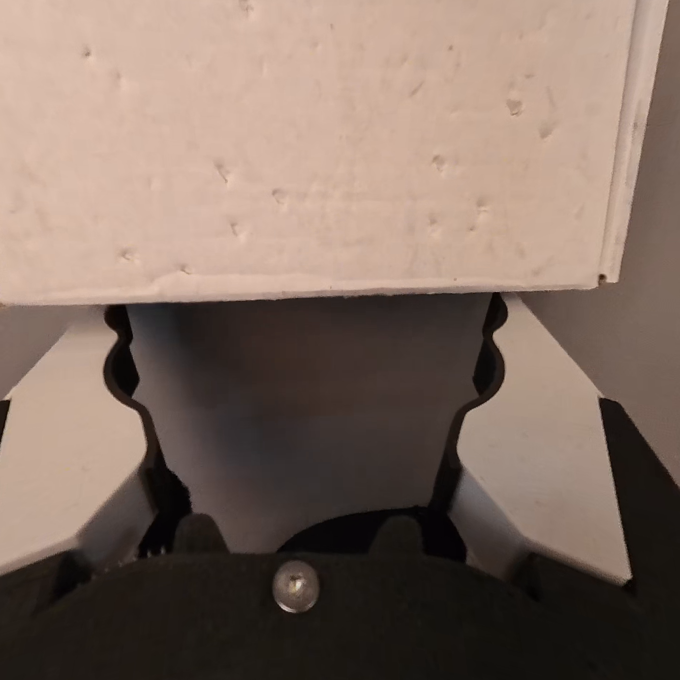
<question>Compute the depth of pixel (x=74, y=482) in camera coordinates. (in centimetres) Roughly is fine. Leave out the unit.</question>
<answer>7</answer>
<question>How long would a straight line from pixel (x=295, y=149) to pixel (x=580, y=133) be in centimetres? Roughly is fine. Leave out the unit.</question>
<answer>7</answer>
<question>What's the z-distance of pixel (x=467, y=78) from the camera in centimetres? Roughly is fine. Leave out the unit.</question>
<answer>9</answer>
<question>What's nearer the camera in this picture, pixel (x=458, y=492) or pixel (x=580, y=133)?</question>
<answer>pixel (x=458, y=492)</answer>
